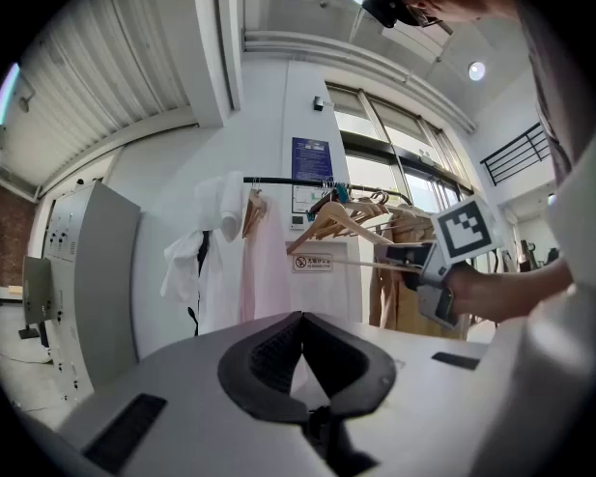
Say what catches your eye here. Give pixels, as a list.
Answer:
- hanger (340, 218)

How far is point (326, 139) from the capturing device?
109.7cm

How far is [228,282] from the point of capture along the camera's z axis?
76.3 cm

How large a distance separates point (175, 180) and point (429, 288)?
1414mm

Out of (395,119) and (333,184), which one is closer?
(333,184)

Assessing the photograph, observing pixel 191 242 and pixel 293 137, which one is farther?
pixel 293 137

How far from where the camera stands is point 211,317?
1.251 ft

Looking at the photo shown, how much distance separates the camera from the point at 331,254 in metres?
0.88

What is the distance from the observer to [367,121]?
2001 mm

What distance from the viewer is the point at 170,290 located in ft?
1.14

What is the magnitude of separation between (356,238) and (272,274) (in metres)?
0.75

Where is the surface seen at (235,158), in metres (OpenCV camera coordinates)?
(-0.465, -0.591, 0.958)

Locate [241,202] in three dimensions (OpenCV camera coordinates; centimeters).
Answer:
(-20.9, -13.3, 50.8)

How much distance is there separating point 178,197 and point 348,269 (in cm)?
126.0

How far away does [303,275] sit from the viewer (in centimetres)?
84.3

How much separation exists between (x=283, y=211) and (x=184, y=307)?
85.8 cm

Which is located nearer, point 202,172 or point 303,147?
point 202,172

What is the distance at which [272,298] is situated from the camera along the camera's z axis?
29.3 centimetres
